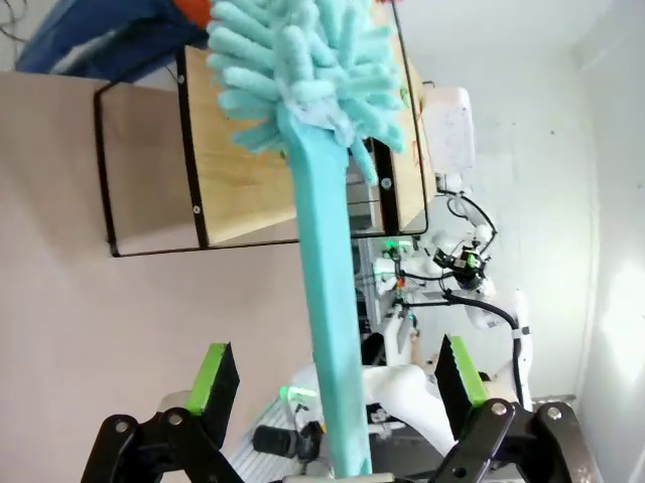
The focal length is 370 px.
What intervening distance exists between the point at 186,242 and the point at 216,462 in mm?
482

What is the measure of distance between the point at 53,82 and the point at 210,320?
0.41m

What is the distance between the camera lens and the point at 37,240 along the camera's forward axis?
0.971 ft

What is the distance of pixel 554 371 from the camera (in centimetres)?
331.9

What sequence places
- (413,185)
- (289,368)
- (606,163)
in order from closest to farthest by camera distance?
1. (413,185)
2. (289,368)
3. (606,163)

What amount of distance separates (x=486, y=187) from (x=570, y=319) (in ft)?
5.45

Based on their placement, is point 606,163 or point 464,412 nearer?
point 464,412

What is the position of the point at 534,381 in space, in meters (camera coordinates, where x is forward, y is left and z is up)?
(3.444, -2.375, -1.523)

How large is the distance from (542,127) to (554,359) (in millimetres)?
2439

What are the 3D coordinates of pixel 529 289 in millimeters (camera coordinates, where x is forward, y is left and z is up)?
(3306, -2099, -435)

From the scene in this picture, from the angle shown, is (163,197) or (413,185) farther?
(163,197)

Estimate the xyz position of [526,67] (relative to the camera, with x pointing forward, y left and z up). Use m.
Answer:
(2.837, -1.949, 1.717)

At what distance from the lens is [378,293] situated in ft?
7.01

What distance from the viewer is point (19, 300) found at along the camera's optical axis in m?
0.27

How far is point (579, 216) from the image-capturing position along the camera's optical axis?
2918 mm

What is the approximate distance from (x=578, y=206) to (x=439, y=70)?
1.91m

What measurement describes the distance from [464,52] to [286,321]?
3.35 metres

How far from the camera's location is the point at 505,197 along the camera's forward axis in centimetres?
325.3

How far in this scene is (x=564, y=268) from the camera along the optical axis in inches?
121.75

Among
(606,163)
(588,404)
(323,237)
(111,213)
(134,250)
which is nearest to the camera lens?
(323,237)

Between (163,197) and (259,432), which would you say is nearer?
(163,197)

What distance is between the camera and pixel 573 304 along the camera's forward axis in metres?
3.10

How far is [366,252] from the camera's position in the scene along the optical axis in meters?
2.10
